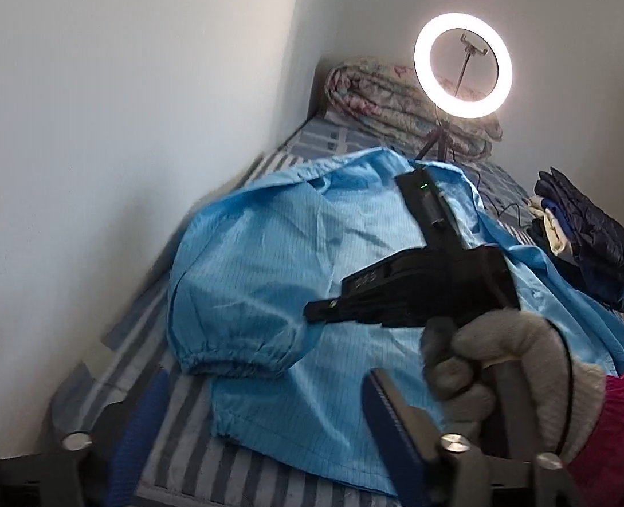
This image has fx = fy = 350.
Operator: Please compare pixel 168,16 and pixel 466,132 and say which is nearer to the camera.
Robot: pixel 168,16
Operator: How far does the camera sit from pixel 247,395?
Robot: 24.7 cm from the camera.
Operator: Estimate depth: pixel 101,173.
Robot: Around 23.6 cm.
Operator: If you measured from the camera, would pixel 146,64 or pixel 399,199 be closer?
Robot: Pixel 146,64 is the nearer one.
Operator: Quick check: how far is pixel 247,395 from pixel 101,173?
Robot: They're about 20.6 cm apart.
